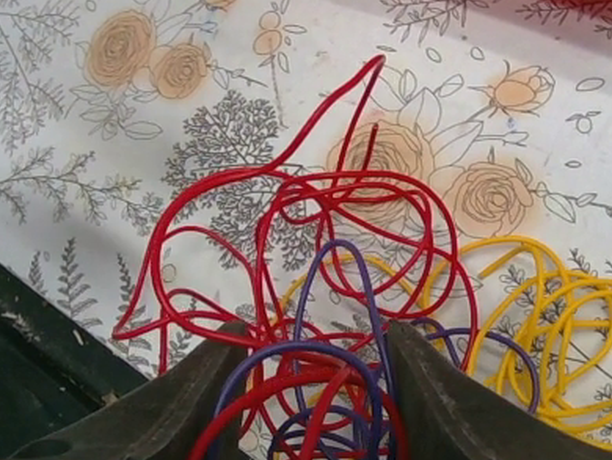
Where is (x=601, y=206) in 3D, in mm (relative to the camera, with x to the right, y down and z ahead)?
(90, -7, 185)

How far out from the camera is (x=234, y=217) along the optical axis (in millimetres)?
239

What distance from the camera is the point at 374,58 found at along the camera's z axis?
9.14 inches

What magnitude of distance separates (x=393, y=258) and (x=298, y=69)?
0.088 m

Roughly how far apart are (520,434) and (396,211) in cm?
13.8

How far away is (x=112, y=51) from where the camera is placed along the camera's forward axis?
293 mm

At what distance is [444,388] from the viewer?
98 millimetres

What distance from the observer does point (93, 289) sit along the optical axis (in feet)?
0.846

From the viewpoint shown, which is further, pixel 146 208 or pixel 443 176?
pixel 146 208

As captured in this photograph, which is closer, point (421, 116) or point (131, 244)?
point (421, 116)

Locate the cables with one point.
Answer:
(352,267)

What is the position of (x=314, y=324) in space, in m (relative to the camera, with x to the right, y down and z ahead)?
(0.003, 0.033, 0.212)

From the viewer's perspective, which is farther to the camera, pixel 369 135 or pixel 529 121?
pixel 369 135

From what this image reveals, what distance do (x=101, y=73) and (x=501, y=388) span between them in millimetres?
225

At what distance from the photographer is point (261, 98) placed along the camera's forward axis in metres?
0.249

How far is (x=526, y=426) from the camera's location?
0.270ft

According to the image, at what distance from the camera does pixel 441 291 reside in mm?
196

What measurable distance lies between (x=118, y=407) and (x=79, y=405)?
17.9cm
